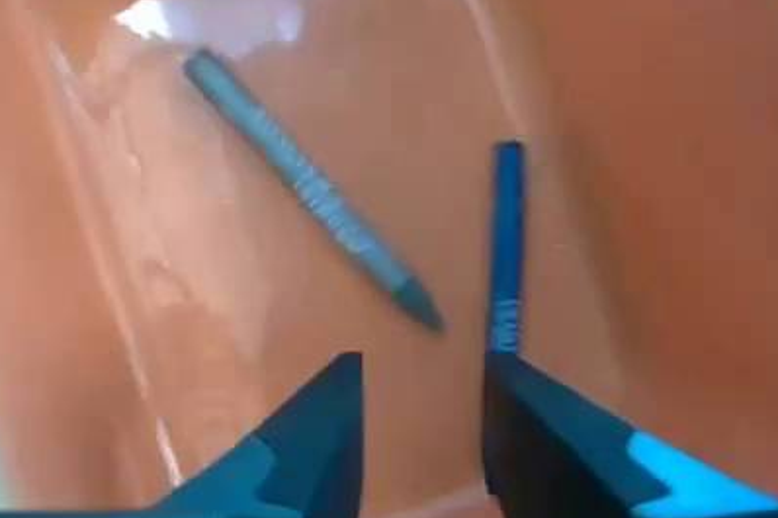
Prompt: With the blue crayon @ (x=501, y=249) as the goal, is the required motion of the grey crayon @ (x=311, y=192) to the left or to the right in the image?
Response: right

Prompt: Which vertical direction in image space increases the gripper's clearance from the grey crayon @ (x=311, y=192)?
Response: down

